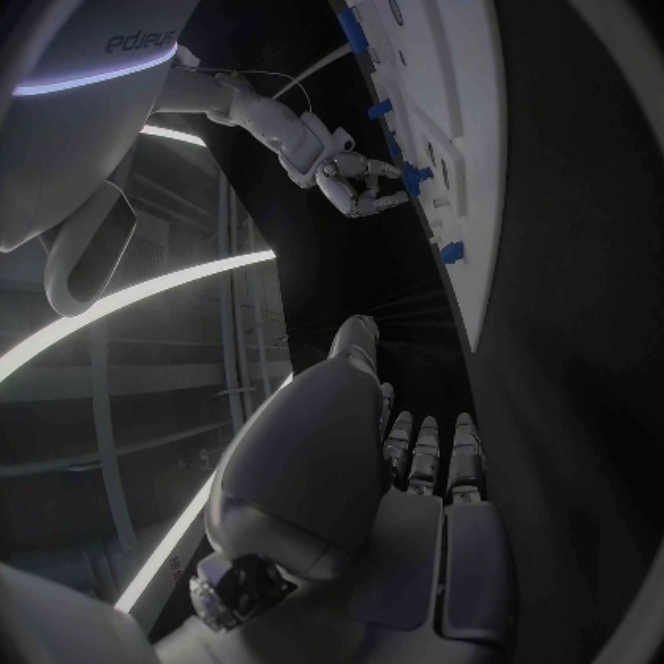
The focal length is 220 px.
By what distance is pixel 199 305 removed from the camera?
217.4cm

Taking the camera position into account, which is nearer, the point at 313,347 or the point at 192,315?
the point at 313,347

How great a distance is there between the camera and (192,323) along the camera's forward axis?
2056 millimetres

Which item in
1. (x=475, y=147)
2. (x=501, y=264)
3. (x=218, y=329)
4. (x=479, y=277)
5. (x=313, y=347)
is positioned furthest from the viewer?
(x=218, y=329)

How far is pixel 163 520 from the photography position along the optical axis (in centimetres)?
135.4

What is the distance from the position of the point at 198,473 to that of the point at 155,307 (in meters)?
1.41

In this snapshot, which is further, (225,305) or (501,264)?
(225,305)

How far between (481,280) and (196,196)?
3.19m

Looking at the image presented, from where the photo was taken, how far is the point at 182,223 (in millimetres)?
2122

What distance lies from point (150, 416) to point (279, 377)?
1.44 m

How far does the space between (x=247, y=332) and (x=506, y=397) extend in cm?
248.7

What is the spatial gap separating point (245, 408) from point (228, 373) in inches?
13.59

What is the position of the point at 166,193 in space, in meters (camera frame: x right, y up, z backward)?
(-1.954, 1.354, -1.956)

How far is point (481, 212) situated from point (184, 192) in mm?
3148

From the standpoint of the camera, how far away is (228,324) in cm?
224.5

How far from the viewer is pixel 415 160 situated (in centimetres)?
28.3

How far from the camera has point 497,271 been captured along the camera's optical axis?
14.3cm

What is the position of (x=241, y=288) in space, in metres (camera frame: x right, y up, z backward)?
(-1.087, 0.426, -2.462)

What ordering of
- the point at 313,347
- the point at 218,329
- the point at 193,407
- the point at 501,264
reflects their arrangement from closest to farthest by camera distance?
the point at 501,264
the point at 313,347
the point at 193,407
the point at 218,329

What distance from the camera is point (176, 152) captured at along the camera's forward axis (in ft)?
6.81

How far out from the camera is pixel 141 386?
142.0cm

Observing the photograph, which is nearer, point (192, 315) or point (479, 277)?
point (479, 277)

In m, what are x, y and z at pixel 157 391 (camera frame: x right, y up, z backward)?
(-1.558, -0.403, -1.531)
